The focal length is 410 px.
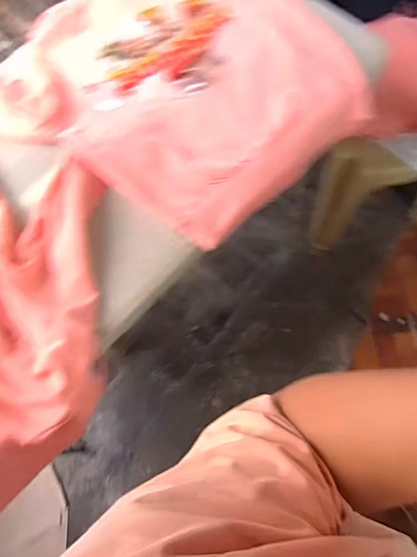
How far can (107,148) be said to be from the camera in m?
0.795

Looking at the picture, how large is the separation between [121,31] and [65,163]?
1.188 feet

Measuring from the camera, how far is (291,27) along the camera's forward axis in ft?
2.843

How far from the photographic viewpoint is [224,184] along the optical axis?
2.450 feet

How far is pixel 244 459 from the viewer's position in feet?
0.753

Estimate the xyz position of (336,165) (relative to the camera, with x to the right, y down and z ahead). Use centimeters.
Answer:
(38.2, -33.0, 123.2)

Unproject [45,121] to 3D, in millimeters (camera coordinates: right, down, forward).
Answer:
(-310, -296, 827)

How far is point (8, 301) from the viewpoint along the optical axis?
2.265 ft

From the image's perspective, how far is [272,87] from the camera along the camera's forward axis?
0.843 metres

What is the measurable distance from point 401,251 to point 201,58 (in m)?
0.997

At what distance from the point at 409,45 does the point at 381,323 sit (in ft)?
2.801

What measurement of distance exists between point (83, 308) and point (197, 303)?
84.6 cm

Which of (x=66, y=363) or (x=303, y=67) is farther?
(x=303, y=67)

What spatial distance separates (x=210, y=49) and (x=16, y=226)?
534 millimetres

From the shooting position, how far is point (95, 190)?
77.0 centimetres

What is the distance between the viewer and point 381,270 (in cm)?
145.8

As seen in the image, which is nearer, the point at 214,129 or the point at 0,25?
the point at 214,129

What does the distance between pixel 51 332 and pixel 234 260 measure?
1.026 metres

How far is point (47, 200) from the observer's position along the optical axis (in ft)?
2.478

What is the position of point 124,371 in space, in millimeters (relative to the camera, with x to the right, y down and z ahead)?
(-294, 329, 1445)

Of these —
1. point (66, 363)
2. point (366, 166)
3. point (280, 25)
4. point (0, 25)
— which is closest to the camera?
point (66, 363)

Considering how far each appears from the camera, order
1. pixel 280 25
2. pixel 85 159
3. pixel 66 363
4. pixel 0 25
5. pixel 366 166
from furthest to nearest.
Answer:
1. pixel 0 25
2. pixel 366 166
3. pixel 280 25
4. pixel 85 159
5. pixel 66 363

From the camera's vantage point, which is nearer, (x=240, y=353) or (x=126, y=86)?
(x=126, y=86)
